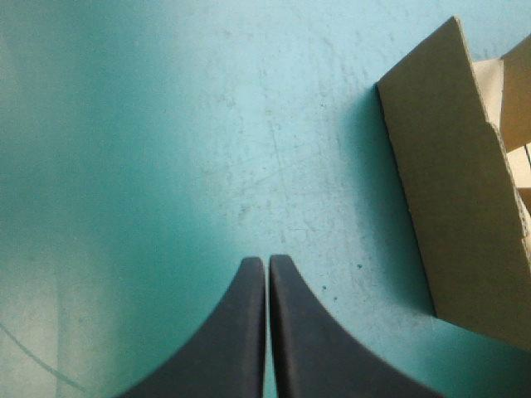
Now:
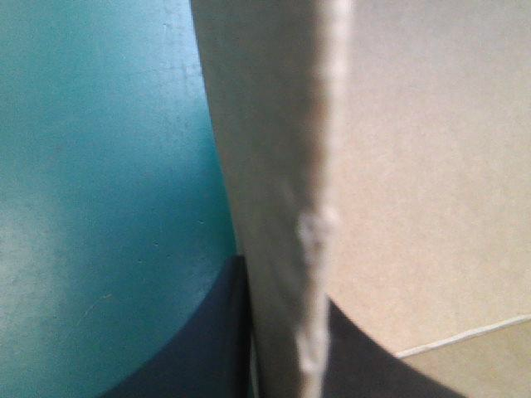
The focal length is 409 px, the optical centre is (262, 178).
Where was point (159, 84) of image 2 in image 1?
[318, 159]
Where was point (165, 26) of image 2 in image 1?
[320, 113]
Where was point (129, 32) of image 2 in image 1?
[294, 120]
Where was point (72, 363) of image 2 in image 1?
out of view
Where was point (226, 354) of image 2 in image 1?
on the gripper
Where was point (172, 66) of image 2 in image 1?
[328, 144]
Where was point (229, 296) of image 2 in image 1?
on the gripper
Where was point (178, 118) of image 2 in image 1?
[335, 184]
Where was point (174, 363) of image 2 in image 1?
on the gripper
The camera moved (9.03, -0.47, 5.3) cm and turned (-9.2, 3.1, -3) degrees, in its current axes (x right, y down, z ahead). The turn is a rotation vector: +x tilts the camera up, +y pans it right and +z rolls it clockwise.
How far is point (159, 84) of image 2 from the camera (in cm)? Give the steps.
Match in image 1: (318, 159)
Lens distortion: small
Corrected for the turn = (318, 159) rotated by (9.2, -3.1, 3) degrees = (299, 95)
Disparity in x = 299 - 159 = 140 px
Pixels from centre = 299 - 262 = 37 px
Depth = (focal length * move right - pixels from centre * move ahead) / disparity = (409 * 9.03 - 37 * 5.3) / 140 = (3693.27 - 196.1) / 140 = 3497.17 / 140 = 25.0 cm
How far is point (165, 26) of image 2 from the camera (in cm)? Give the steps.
Match in image 1: (320, 113)
Lens distortion: small
Corrected for the turn = (320, 113) rotated by (9.2, -3.1, 3) degrees = (305, 47)
Disparity in x = 305 - 165 = 140 px
Pixels from centre = 305 - 262 = 43 px
Depth = (focal length * move right - pixels from centre * move ahead) / disparity = (409 * 9.03 - 43 * 5.3) / 140 = (3693.27 - 227.9) / 140 = 3465.37 / 140 = 24.8 cm
